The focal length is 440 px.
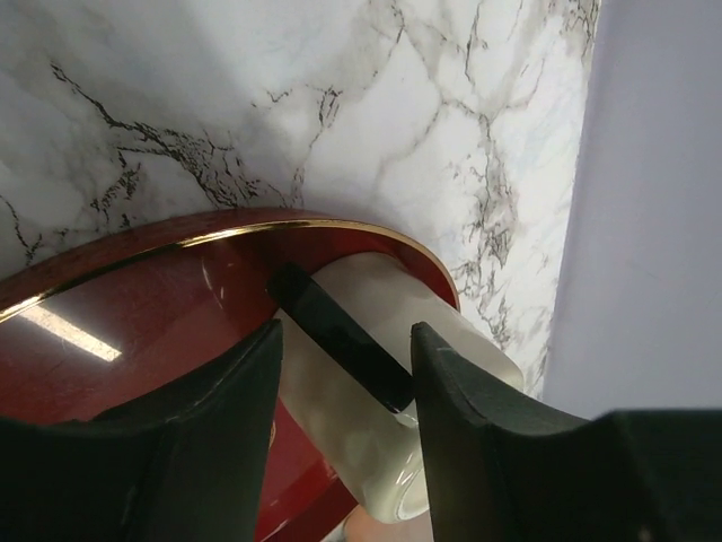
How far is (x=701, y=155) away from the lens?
0.236 metres

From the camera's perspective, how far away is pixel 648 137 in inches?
9.98

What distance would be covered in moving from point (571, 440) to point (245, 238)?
0.138 metres

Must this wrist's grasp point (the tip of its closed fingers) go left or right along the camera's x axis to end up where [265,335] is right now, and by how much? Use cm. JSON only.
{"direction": "left", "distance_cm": 2.2}

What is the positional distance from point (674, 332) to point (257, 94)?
362mm

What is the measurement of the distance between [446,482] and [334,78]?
12.8 cm

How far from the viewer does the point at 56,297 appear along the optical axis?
13.1cm

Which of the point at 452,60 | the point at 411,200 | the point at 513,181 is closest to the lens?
the point at 452,60

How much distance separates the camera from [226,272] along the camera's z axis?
0.165 metres

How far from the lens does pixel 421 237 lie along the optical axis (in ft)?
0.768

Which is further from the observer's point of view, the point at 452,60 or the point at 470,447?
the point at 452,60

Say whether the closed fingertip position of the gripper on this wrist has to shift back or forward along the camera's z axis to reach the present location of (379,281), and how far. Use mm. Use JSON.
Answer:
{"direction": "forward", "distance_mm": 35}

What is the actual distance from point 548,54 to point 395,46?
3.94 inches

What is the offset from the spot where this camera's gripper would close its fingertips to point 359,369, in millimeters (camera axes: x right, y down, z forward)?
(5, 11, -8)

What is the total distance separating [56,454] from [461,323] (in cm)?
15.2

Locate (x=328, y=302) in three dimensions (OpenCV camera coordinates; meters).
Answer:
(-0.012, 0.009, 0.149)

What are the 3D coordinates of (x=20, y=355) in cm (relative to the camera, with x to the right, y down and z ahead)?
(-10.6, 2.4, 13.5)

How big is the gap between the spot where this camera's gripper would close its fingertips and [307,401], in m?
0.043

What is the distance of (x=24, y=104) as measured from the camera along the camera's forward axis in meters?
0.104

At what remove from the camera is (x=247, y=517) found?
0.105 m

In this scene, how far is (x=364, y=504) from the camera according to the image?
0.159m

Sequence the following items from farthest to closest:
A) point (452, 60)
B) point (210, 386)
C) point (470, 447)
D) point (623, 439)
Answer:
point (452, 60) > point (210, 386) > point (470, 447) > point (623, 439)

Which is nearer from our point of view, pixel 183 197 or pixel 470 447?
pixel 470 447

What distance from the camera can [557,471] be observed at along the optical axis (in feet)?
0.140

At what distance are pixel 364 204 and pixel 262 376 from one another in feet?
0.323

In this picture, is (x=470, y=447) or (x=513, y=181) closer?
(x=470, y=447)

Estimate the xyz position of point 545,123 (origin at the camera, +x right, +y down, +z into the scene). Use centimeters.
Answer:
(10.2, -8.6, 24.7)
